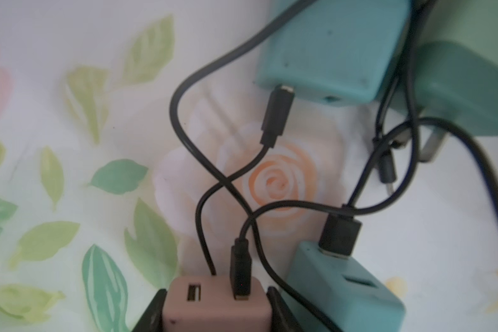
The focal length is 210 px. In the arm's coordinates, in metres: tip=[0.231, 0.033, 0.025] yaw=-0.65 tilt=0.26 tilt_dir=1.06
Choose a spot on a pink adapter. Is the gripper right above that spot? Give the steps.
Pink adapter: at (210, 329)
Where the gripper would land: (219, 278)
Gap right in the picture: about -0.002 m
Gap up in the picture: about 0.008 m, after correcting for the viewing angle (in raw pixels, the point is below the landing spot)
Picture right, in the arm's axes = (cos(yaw), sin(yaw)) = (cos(-0.65), sin(-0.65)) = (0.796, -0.605)
Picture up, in the arm's axes = (-sin(yaw), cos(yaw)) = (0.605, 0.796)
Move = gap right * picture right + gap up * picture up = -0.002 * (0.796, -0.605) + 0.008 * (0.605, 0.796) = (0.003, 0.008) m
New position = tip + move = (0.231, 0.033) + (0.003, 0.008) = (0.234, 0.041) m
Distance to move = sqrt(0.003^2 + 0.008^2) = 0.009 m
Lined up (within 0.02 m)? 0.009 < 0.02, so yes
